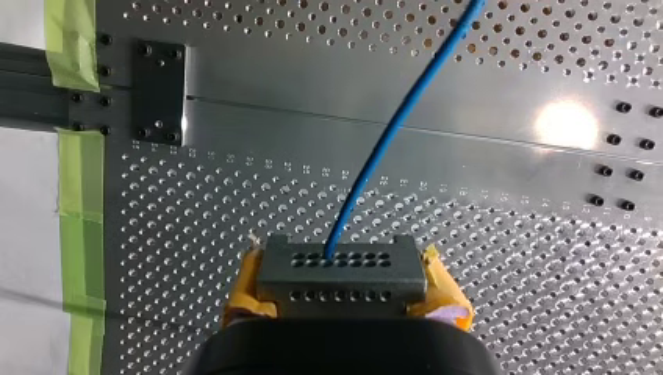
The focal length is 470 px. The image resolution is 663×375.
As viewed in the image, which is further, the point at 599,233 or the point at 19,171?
the point at 19,171

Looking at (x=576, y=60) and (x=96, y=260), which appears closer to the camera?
(x=576, y=60)

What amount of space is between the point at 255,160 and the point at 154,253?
0.521 ft

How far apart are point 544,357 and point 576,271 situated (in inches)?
4.06

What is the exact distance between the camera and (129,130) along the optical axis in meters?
0.49

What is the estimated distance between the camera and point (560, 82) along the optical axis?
17.23 inches

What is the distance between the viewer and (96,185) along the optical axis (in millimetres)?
505

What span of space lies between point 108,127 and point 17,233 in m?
0.17

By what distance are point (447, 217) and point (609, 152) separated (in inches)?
6.36

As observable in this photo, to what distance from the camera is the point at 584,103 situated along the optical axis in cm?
44.0

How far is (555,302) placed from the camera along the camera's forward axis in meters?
0.49

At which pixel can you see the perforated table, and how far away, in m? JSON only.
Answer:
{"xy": [233, 203], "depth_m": 0.497}

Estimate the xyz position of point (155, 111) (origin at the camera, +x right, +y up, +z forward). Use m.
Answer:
(-0.179, 0.090, 0.476)

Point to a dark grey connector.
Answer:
(343, 274)

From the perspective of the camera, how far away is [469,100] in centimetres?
44.9

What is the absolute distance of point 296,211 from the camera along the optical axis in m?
0.49

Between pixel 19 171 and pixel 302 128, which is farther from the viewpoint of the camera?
pixel 19 171

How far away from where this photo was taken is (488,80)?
0.44 meters

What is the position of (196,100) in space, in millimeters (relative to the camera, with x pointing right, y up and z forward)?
(-138, 101, 474)
